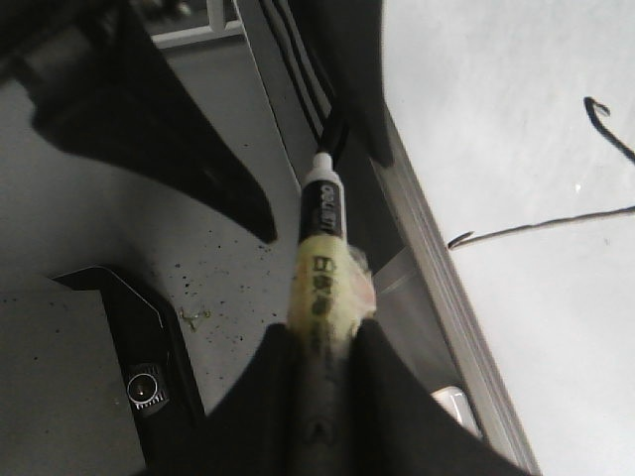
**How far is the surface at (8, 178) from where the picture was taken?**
111.5 centimetres.

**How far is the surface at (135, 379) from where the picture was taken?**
81.5 centimetres.

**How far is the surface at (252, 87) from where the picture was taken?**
123.1 centimetres.

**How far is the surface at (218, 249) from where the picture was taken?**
109.1 centimetres.

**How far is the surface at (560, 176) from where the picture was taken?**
22.0 centimetres.

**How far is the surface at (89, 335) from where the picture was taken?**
76.4 centimetres.

